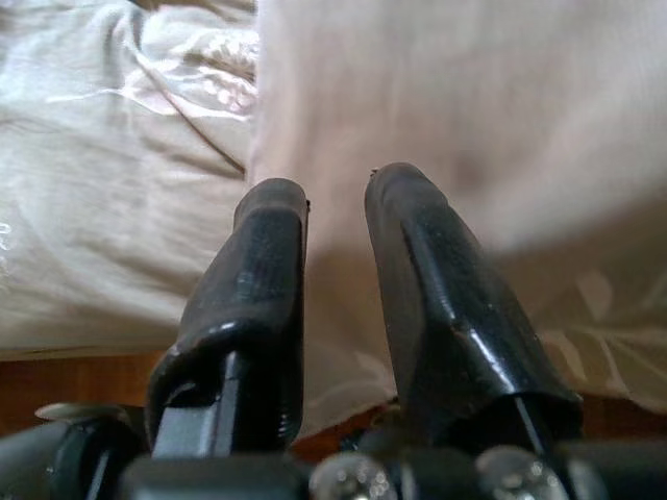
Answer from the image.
estimated depth of the point at (57, 323) - 321 millimeters
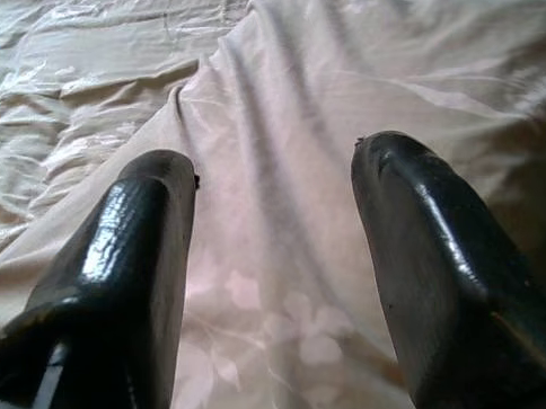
estimated depth of the point at (534, 29) - 370 millimeters
